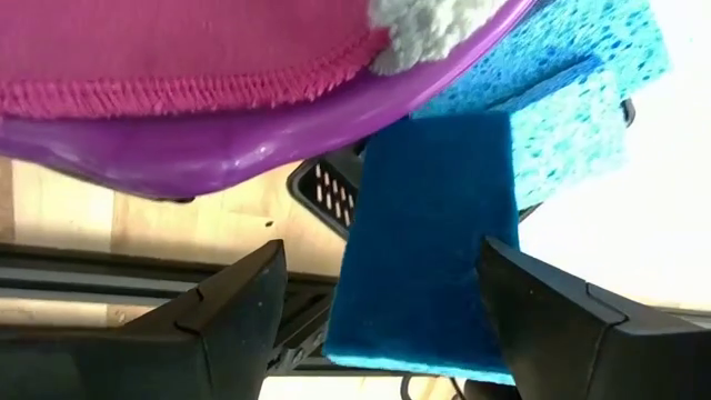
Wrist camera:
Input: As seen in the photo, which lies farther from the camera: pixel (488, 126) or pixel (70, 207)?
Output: Pixel (70, 207), by depth.
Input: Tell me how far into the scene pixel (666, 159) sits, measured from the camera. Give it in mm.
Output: It's about 281 mm away.
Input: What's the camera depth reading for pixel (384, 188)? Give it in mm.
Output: Roughly 141 mm from the viewpoint.
